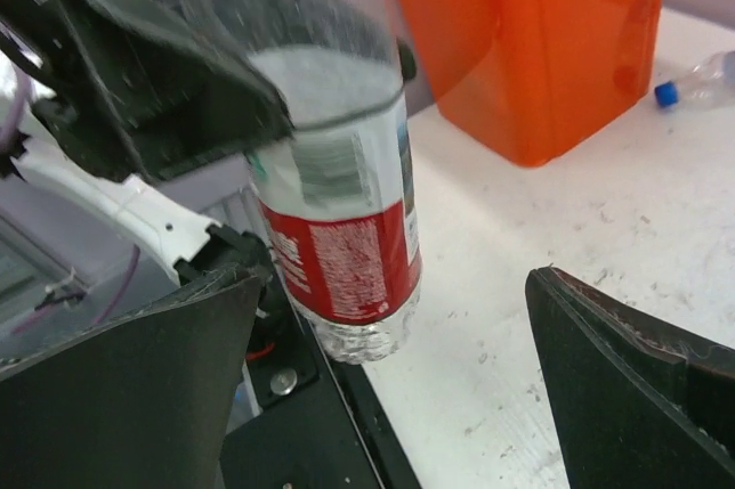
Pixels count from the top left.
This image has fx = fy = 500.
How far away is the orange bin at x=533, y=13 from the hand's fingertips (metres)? 0.426 metres
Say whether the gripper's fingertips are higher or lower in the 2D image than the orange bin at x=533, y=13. lower
